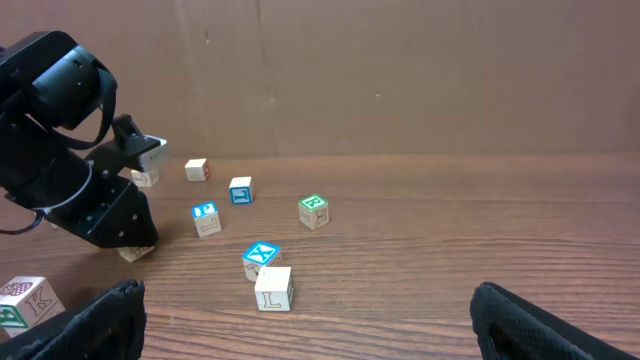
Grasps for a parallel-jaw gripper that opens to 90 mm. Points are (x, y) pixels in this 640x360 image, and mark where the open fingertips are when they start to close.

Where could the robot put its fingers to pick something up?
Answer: [[188, 231], [227, 219]]

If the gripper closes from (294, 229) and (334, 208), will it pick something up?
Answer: Yes

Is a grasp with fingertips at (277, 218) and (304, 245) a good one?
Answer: No

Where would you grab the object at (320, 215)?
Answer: [[292, 219], [335, 215]]

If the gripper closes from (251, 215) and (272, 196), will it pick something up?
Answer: No

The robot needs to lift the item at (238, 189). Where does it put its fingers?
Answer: [[227, 196], [260, 195]]

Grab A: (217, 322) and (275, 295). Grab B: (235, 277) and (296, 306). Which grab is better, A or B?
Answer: B

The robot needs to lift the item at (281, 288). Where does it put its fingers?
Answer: [[247, 291], [294, 273]]

